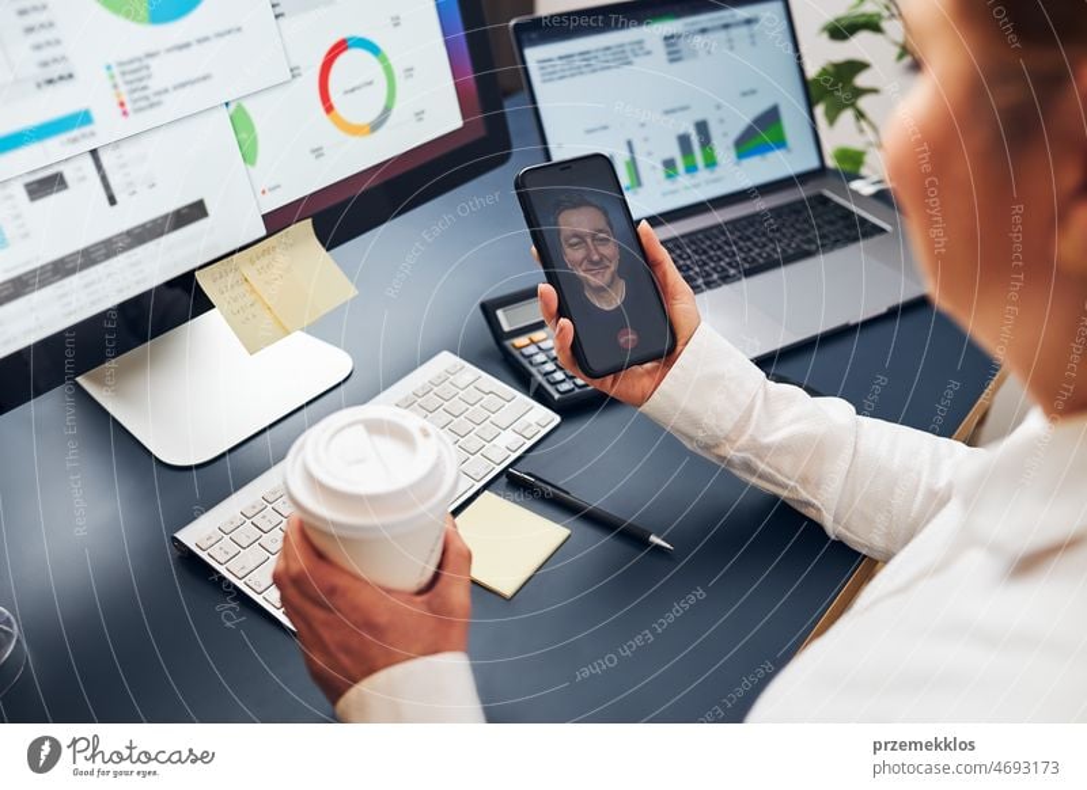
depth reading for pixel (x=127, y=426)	79.3 cm.
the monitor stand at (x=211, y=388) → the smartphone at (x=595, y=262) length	27.8 cm.
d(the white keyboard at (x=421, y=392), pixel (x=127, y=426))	19.8 cm.
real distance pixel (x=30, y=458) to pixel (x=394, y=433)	36.4 cm.
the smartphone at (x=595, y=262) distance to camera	77.8 cm.
